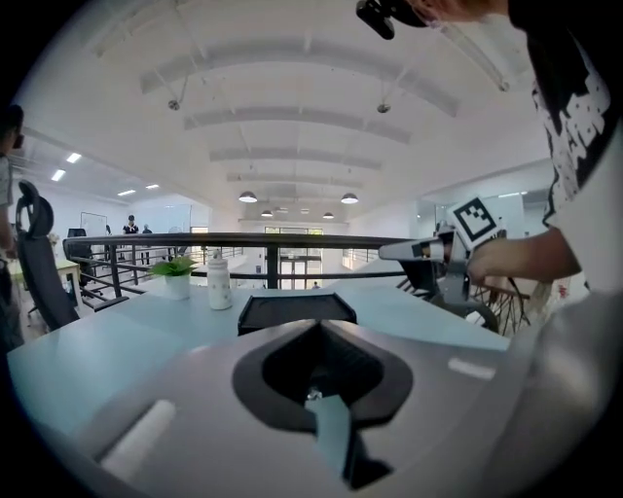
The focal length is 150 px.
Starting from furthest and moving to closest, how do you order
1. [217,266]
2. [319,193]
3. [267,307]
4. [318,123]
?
[319,193], [318,123], [217,266], [267,307]

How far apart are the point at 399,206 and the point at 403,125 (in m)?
2.329

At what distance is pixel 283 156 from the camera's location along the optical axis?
4.022 m

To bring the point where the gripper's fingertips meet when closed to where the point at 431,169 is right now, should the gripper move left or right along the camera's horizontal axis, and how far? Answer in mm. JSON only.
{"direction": "right", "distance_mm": 2854}

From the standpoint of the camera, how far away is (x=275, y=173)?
516.5cm

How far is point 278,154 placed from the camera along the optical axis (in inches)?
156.81

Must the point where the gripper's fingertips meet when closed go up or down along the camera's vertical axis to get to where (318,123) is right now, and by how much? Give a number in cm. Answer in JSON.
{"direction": "up", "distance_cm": 296.9}

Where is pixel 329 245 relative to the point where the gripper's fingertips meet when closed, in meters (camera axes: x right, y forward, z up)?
(0.069, 0.697, 0.078)

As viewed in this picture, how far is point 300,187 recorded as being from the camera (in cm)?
605.4

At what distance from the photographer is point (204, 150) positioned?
10.625ft

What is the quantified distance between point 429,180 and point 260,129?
4437 mm

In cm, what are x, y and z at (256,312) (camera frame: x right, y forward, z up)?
(-13.1, 30.0, -14.0)

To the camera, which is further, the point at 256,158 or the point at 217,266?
the point at 256,158

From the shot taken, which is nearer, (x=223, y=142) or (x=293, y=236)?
(x=293, y=236)

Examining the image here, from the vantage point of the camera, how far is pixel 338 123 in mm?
2777

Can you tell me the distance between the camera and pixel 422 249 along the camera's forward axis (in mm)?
194

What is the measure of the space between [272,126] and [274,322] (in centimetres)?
424.2

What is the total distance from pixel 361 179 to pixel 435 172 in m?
2.969

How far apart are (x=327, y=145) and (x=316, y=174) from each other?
1477 mm

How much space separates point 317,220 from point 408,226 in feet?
14.094

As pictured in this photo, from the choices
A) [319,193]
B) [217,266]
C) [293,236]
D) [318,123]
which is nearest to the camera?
[217,266]

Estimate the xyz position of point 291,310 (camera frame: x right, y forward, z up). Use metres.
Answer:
(-0.056, 0.328, -0.143)

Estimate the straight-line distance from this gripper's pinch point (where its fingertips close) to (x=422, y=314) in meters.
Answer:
0.520

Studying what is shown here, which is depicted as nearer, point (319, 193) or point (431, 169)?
point (431, 169)

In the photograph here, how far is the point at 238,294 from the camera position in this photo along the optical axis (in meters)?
0.583

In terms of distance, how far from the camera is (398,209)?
166.17 inches

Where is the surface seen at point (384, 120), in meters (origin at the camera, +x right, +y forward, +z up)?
(1.583, 2.526, 2.979)
